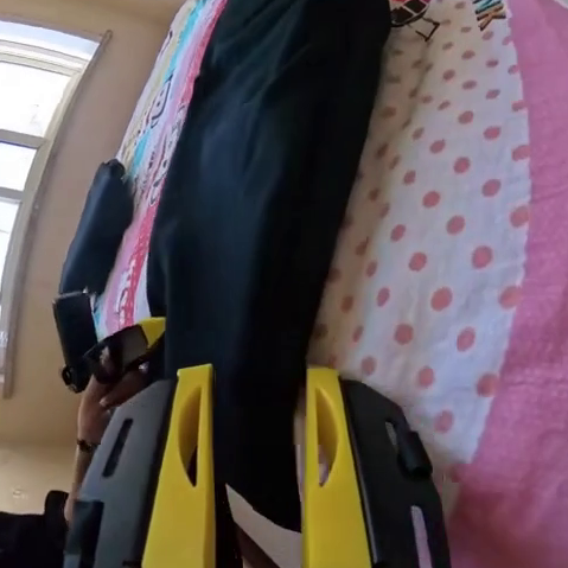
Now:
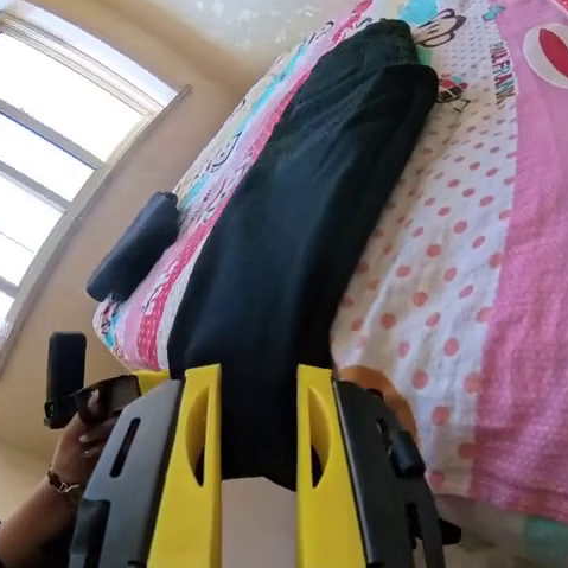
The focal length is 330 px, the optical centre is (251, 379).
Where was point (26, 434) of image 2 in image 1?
[53, 428]
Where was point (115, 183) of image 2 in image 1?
[60, 158]
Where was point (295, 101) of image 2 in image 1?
[216, 38]
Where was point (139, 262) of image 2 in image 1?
[104, 245]
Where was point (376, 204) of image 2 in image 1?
[323, 231]
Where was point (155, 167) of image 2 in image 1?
[96, 131]
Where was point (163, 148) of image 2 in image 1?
[100, 105]
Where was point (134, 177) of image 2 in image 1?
[77, 146]
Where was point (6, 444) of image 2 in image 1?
[39, 443]
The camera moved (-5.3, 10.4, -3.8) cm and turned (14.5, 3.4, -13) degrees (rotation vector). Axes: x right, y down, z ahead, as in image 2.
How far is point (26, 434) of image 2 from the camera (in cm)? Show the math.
In image 1: (53, 428)
Lens distortion: too large to triangulate
Depth by eye ≈ 144.3 cm
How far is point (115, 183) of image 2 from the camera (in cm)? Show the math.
In image 1: (60, 158)
Lens distortion: too large to triangulate
Depth by eye ≈ 142.8 cm
